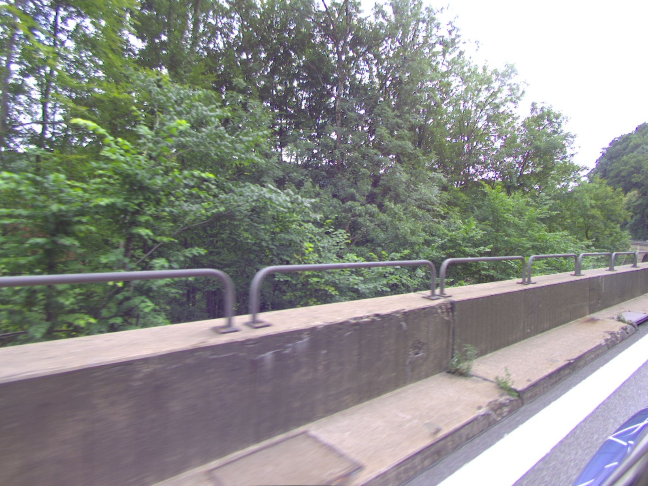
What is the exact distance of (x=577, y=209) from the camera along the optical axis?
120ft

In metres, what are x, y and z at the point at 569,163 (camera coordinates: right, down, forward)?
(18.49, -5.83, 31.61)

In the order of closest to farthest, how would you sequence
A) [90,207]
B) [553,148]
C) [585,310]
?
1. [90,207]
2. [585,310]
3. [553,148]

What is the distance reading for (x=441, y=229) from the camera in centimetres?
1731

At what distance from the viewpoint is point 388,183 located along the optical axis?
19.9m

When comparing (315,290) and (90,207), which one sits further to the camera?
(315,290)

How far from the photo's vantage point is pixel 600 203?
3625 cm

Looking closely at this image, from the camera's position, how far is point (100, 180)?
294 inches

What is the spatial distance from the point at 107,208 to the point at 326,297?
23.2 ft

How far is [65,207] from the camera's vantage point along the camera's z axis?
5965 mm

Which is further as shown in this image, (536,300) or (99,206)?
(99,206)

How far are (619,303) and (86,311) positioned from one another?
10.9m

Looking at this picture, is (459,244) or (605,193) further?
(605,193)

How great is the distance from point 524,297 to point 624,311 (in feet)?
10.8

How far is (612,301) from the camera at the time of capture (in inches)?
347

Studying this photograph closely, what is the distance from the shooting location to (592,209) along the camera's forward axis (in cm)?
3533

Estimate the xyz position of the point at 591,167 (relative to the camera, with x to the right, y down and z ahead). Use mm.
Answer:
(19793, -5427, 31220)

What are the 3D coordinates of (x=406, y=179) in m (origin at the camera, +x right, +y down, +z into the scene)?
(3.92, -2.96, 19.62)

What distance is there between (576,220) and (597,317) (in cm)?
3798

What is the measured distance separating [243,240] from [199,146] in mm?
2753

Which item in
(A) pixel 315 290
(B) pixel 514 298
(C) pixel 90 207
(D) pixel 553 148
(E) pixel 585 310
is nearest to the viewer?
(B) pixel 514 298

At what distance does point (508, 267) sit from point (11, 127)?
80.1ft

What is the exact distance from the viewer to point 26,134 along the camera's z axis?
1259 centimetres
